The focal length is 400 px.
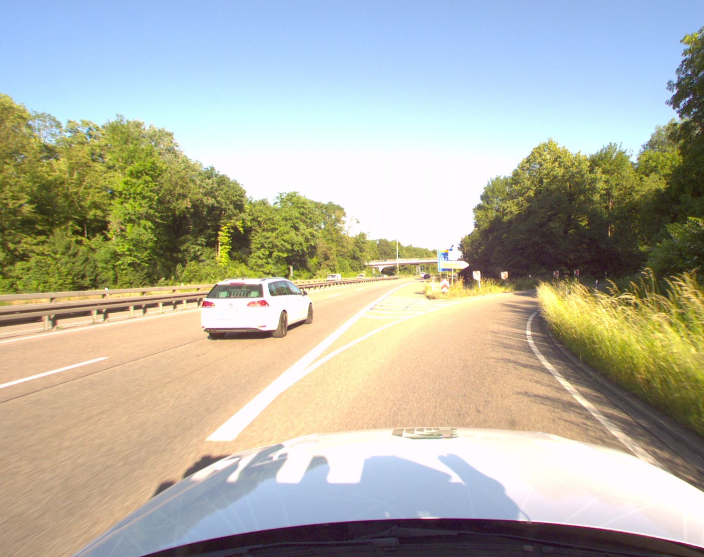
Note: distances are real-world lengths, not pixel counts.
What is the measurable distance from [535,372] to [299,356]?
168 inches

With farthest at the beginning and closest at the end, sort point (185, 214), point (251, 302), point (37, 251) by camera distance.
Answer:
point (185, 214)
point (37, 251)
point (251, 302)

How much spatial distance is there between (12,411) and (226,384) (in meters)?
2.21

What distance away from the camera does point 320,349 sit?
840 centimetres

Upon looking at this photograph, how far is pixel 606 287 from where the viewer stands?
26875mm

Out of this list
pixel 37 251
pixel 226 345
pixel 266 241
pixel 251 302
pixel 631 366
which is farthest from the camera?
pixel 266 241

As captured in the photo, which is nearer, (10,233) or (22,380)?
(22,380)

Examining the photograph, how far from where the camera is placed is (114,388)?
5981 mm

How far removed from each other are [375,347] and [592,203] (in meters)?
45.3

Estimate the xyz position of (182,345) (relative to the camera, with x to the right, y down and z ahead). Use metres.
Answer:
(-3.38, 1.37, 8.96)

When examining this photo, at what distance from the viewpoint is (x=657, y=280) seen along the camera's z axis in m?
12.8

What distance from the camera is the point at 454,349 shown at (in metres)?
8.13

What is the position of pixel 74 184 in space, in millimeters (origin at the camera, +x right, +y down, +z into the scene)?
(-27552, -9474, 46021)

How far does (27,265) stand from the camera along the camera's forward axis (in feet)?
118

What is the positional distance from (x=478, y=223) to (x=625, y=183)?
25.9m

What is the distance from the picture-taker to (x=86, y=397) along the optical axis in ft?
18.8

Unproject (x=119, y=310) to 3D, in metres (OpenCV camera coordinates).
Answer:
(-9.59, 1.34, 18.91)

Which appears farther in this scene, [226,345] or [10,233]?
[10,233]

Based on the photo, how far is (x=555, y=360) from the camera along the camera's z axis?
6.86 meters

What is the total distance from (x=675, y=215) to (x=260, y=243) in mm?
66015

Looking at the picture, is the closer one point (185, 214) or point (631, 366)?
point (631, 366)

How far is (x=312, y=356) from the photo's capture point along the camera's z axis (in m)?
7.68

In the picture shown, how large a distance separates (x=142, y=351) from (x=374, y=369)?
5.00 meters
